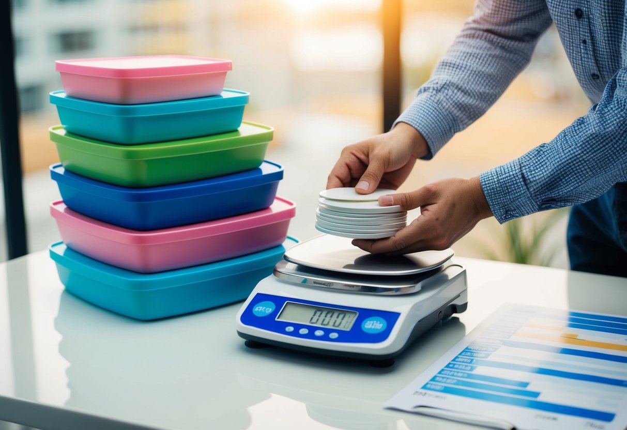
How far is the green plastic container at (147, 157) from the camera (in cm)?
159.3
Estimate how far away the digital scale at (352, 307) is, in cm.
149.1
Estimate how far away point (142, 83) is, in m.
1.580
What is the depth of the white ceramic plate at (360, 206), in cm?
150.9
